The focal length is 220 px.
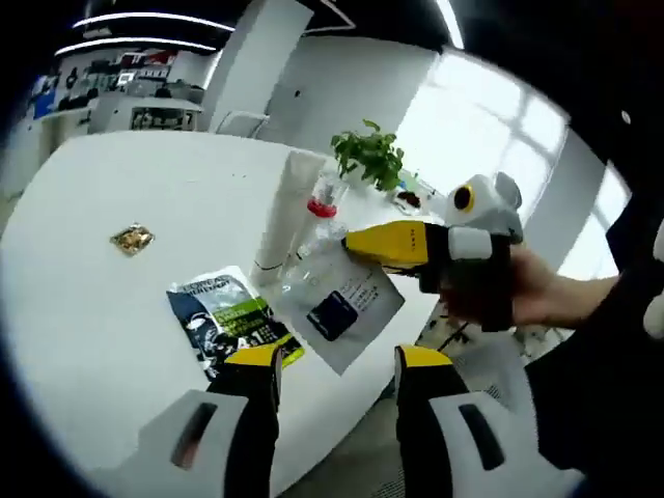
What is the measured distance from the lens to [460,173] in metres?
2.02

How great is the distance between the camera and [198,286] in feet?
0.78

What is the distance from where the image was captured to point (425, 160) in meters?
2.19

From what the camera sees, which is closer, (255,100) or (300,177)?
(300,177)

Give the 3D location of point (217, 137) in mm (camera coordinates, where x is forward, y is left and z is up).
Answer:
(848, 578, 534)

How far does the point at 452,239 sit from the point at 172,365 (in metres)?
0.27

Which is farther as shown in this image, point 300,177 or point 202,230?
point 202,230

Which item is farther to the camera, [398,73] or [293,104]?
[293,104]

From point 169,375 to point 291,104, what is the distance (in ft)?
12.12

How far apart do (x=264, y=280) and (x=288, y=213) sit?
0.358 feet

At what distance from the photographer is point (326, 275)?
12.1cm

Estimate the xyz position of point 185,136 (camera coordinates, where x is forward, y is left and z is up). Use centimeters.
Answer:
(68.8, 65.6, 48.3)

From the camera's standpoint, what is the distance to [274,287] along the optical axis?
308 mm

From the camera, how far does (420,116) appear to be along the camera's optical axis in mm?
2086

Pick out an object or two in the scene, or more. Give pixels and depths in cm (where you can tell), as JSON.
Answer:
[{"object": "white table", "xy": [93, 311]}, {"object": "white tube", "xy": [288, 213], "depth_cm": 25.2}, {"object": "green plant", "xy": [370, 156], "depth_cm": 90.0}, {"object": "dark blue label", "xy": [339, 299], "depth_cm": 11.9}, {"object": "red collar", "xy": [324, 208], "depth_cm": 28.1}, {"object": "small gold wrapper", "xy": [132, 240]}]

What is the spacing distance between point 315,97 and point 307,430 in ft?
11.41

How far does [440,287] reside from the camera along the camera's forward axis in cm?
13.9

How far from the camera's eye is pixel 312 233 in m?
0.25
